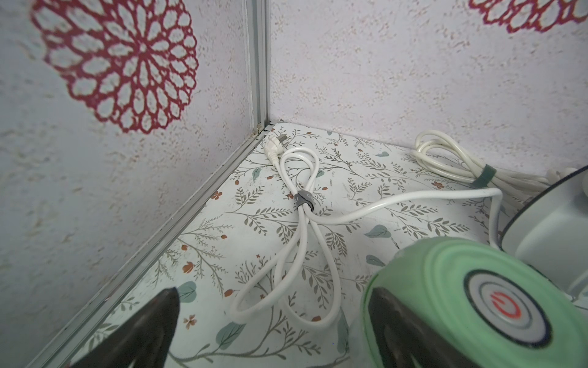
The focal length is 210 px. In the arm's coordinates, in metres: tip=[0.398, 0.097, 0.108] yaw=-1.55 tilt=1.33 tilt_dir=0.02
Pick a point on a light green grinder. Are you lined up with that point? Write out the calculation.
Light green grinder: pixel (461, 305)
Going straight down, the gripper lands at: (281, 355)
Gap right in the image ≈ 0.071 m
Gap up in the image ≈ -0.008 m (measured parallel to the ground, though from here the point appears above the landing spot)
Image right, in the arm's axes = (cos(yaw), sin(yaw)) = (cos(-1.55), sin(-1.55)) = (0.021, -1.000)
Image up, in the arm's axes = (-sin(yaw), cos(yaw)) = (1.000, 0.021)
Move = gap right × image right + gap up × image up = 0.071 × (0.021, -1.000) + (-0.008) × (1.000, 0.021) = (-0.007, -0.071) m
New position = tip + move = (0.398, 0.097) + (-0.007, -0.071) = (0.391, 0.026) m
Length of the move = √((-0.007)² + (-0.071)²) = 0.071 m
Lined up (within 0.02 m)? 0.071 ≥ 0.02, so no
